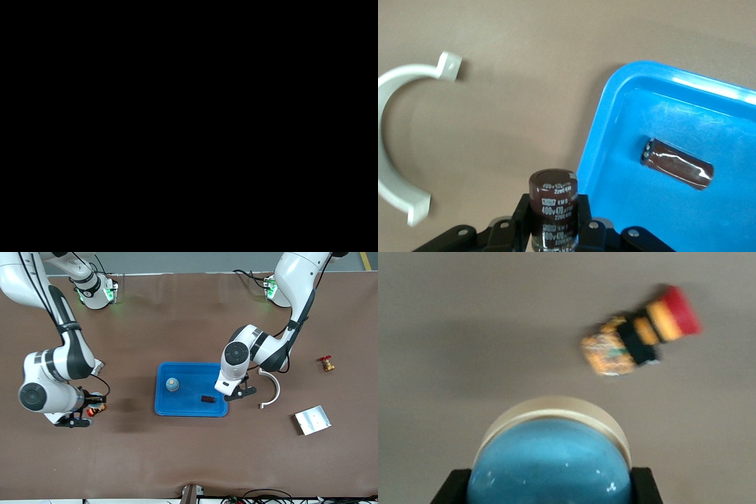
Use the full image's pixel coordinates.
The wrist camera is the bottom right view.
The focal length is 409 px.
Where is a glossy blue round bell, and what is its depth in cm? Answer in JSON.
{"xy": [550, 489], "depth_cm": 12.5}
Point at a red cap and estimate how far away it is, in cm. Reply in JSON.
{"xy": [681, 311], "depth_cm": 27.1}
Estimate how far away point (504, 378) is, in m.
0.321
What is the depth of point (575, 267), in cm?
29.0
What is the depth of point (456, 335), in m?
0.309
